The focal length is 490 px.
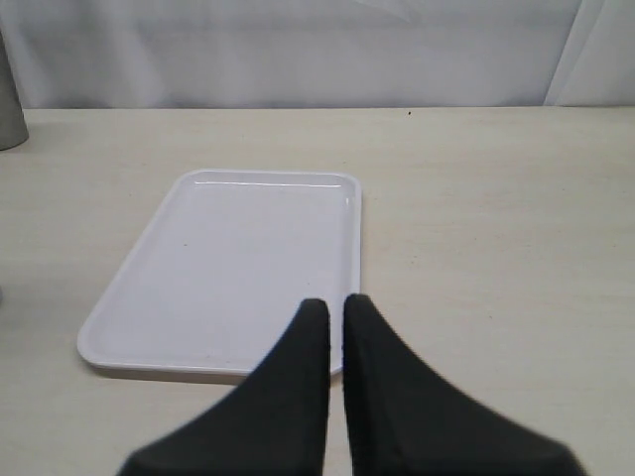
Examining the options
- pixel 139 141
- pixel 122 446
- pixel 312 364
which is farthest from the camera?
pixel 139 141

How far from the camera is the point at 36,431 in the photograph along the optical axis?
1.008ft

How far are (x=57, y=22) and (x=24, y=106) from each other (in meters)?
0.160

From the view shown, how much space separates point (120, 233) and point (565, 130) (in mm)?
585

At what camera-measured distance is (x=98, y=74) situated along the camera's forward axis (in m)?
0.732

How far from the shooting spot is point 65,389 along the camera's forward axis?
0.334 meters

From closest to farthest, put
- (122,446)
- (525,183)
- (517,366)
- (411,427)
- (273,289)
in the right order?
(411,427) < (122,446) < (517,366) < (273,289) < (525,183)

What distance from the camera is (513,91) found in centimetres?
72.8

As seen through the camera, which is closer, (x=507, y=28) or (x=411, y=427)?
(x=411, y=427)

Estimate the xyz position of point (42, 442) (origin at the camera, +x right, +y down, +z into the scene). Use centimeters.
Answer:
(-16.8, 13.7, 30.2)

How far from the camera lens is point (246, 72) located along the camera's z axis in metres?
0.718

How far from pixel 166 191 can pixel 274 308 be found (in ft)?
0.758

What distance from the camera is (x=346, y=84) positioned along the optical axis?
72.6cm

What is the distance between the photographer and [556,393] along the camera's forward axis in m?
0.331

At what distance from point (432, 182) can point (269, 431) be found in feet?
1.724

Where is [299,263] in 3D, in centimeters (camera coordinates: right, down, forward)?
(-1.6, 4.1, 44.3)

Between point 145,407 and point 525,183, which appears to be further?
point 525,183

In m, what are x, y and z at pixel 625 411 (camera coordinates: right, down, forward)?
(0.200, 0.125, 0.319)

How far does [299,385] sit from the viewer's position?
0.248 feet

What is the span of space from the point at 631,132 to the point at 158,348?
2.165ft

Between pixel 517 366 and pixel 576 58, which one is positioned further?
pixel 576 58

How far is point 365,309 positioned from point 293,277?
324 millimetres

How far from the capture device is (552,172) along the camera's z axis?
1.906 ft
